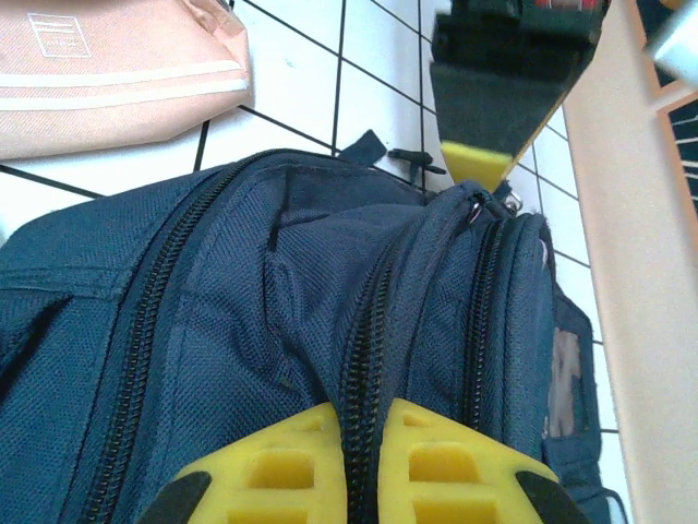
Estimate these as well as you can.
depth to the surface at 271,122 ... 318 mm
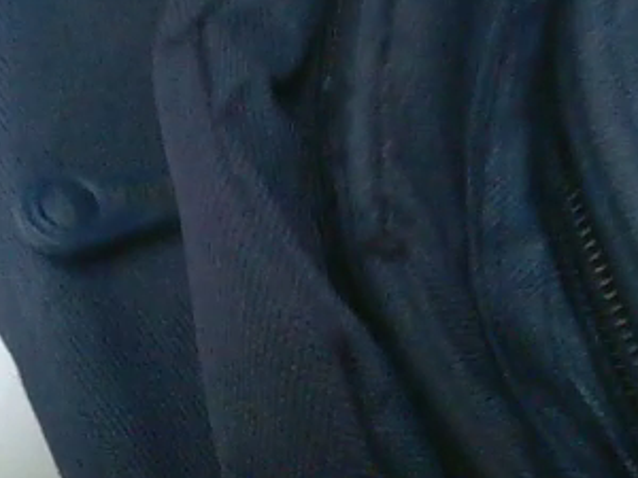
depth to the surface at 183,32 ... 106 mm
